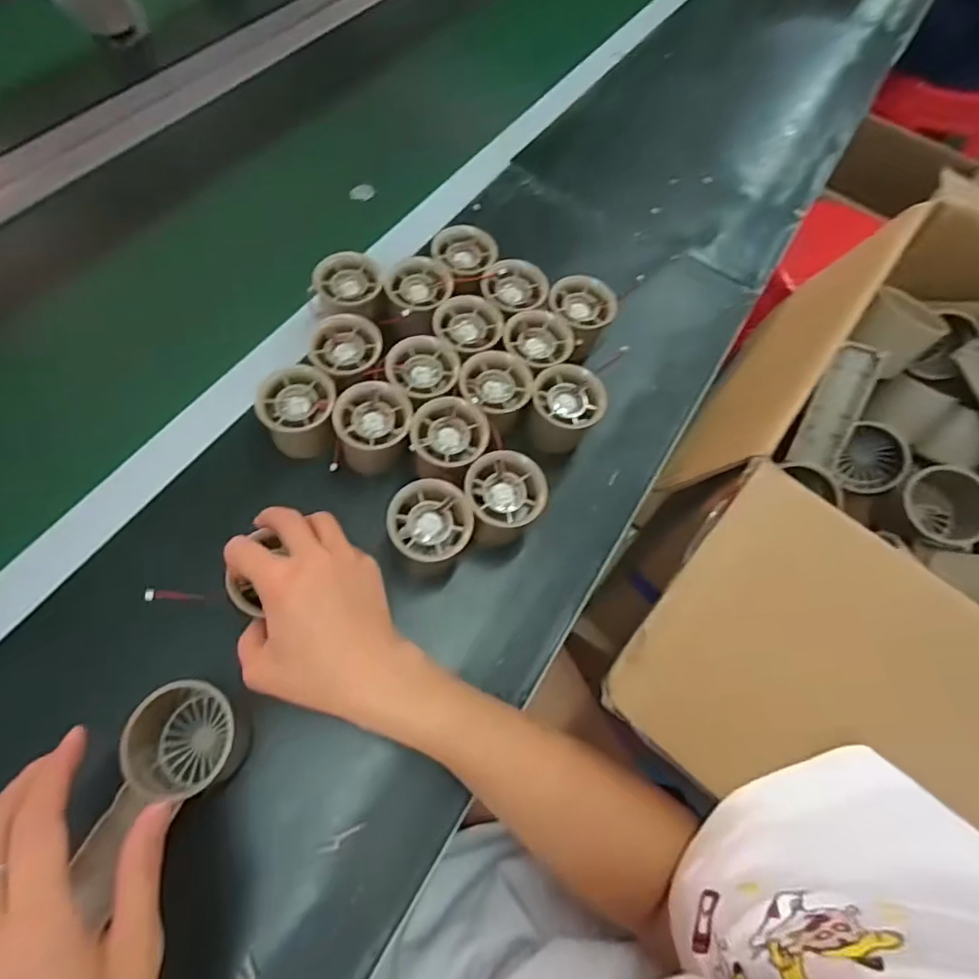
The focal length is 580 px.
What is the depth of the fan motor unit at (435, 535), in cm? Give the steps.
Opposite edges: (430, 478), (430, 580)
Physical size ~ 7.3 cm
Size in the image = 580 - 478 = 102 px
Distance from the camera = focal length * physical size / size in the image = 580 * 7.3 / 102 = 41.5 cm
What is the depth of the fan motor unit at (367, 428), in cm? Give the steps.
Opposite edges: (372, 380), (372, 476)
Physical size ~ 7.4 cm
Size in the image = 476 - 380 = 96 px
Distance from the camera = focal length * physical size / size in the image = 580 * 7.4 / 96 = 44.7 cm
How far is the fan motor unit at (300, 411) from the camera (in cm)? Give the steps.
Opposite edges: (299, 364), (299, 460)
Physical size ~ 7.5 cm
Size in the image = 460 - 364 = 96 px
Distance from the camera = focal length * physical size / size in the image = 580 * 7.5 / 96 = 45.3 cm
